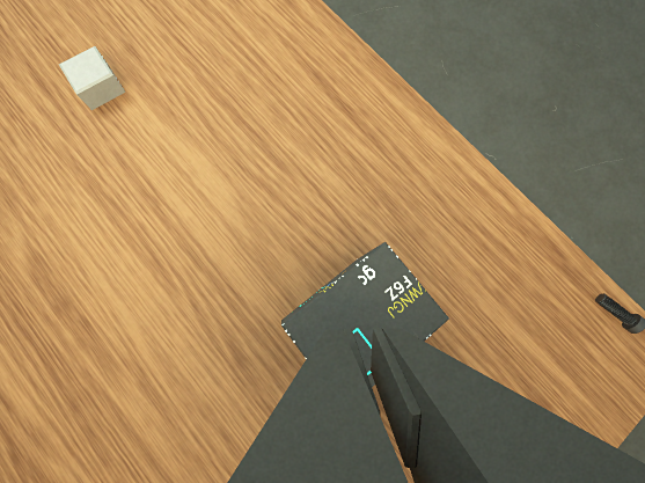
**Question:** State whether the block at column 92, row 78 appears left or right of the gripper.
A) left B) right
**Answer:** A

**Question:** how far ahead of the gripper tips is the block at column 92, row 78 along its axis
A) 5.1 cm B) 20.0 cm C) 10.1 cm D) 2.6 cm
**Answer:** B

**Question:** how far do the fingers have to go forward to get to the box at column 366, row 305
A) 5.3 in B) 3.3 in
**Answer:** B

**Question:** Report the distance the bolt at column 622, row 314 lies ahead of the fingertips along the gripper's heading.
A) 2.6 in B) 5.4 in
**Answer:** B

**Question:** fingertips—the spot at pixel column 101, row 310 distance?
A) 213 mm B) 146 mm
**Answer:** A

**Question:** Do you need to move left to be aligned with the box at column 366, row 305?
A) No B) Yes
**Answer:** A

